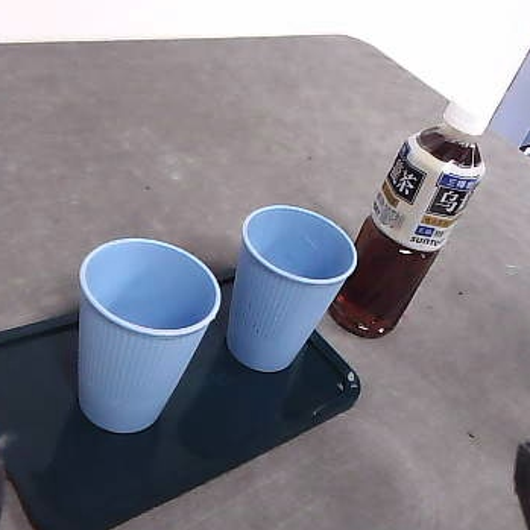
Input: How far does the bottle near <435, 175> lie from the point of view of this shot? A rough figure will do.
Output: about 497 millimetres
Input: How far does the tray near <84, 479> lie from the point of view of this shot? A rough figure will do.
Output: about 420 millimetres
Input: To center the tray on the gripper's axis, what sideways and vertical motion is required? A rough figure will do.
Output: left 109 millimetres, down 177 millimetres
